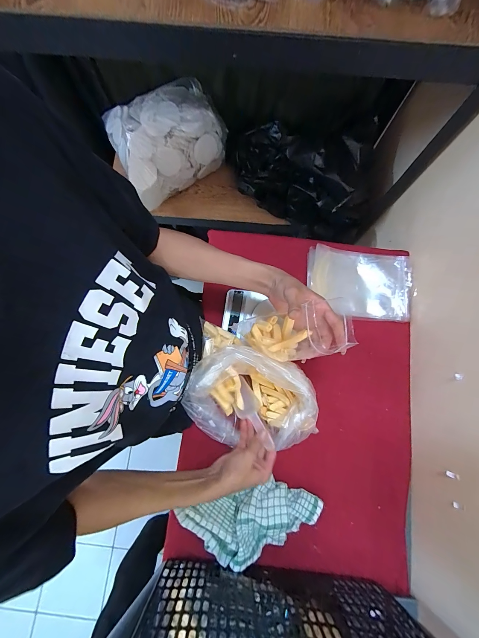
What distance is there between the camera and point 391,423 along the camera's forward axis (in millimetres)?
586

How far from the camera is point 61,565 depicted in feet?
1.053

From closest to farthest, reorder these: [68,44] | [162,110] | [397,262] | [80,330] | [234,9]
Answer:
[80,330]
[234,9]
[68,44]
[397,262]
[162,110]

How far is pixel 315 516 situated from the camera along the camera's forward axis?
19.63 inches

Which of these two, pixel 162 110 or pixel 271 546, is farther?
pixel 162 110

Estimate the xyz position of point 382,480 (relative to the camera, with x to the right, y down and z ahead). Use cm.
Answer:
(31.6, 35.7, 56.3)

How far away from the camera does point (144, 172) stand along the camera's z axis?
760 millimetres

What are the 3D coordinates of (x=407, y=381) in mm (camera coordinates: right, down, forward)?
(388, 144, 588)

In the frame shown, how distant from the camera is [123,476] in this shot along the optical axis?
1.357ft

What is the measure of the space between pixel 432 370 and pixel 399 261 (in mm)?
258

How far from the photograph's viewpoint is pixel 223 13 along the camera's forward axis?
0.390m

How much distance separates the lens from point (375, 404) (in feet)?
1.955

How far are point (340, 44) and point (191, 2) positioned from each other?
246 millimetres

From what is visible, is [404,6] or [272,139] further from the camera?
[272,139]

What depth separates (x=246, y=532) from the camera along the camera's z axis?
479 mm

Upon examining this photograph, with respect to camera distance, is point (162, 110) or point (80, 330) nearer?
point (80, 330)

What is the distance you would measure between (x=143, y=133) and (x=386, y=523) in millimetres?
1111

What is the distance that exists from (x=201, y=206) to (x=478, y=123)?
2.338 ft

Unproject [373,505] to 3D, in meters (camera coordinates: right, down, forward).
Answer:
(0.287, 0.399, 0.545)

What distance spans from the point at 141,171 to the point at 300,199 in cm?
49.1

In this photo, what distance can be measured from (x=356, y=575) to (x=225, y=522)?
0.932ft

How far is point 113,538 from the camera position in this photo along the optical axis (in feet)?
4.336

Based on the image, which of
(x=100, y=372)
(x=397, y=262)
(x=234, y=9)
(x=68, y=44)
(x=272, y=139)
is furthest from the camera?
(x=272, y=139)
